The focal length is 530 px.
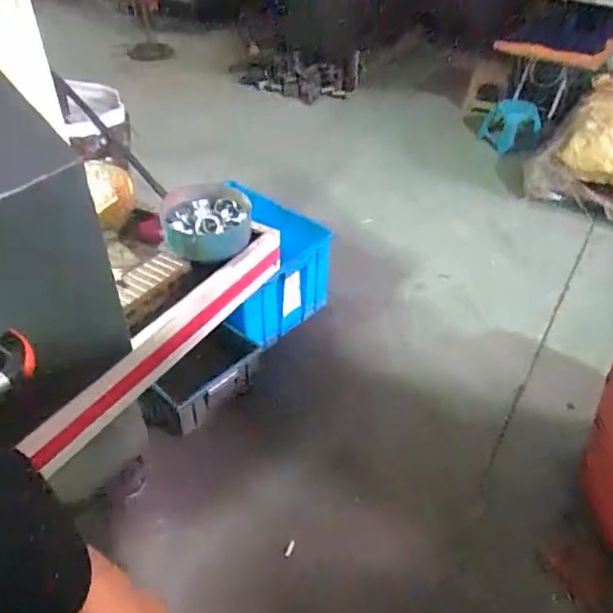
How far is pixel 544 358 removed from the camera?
1929 millimetres

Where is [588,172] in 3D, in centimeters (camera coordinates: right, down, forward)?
(117.0, -55.4, 219.0)

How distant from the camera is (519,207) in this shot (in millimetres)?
2392

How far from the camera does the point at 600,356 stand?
97.46 inches

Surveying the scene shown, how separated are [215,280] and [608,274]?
203.7 cm

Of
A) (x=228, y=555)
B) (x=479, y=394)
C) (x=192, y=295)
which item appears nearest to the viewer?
(x=192, y=295)

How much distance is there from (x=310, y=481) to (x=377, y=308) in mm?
767

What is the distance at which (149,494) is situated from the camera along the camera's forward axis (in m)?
1.595

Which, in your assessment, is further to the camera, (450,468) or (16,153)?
(450,468)

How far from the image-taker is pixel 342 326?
6.776 feet

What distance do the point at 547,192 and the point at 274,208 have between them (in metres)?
1.375

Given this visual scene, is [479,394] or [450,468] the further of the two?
[479,394]

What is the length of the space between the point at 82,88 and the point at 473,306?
2.048 meters

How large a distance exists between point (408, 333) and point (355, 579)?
934mm

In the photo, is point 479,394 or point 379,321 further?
point 379,321

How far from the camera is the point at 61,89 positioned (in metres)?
2.359

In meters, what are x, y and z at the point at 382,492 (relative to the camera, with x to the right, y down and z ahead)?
(0.238, 0.580, 1.647)

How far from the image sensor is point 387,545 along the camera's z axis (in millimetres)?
1536

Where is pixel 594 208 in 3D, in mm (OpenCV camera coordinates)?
(1252, -423, 2295)

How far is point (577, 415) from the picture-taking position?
173.0cm

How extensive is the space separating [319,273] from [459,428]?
717 mm

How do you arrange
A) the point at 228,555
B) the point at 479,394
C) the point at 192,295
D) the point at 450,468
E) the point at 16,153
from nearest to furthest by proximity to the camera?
the point at 16,153 < the point at 192,295 < the point at 228,555 < the point at 450,468 < the point at 479,394

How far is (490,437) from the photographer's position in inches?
68.47
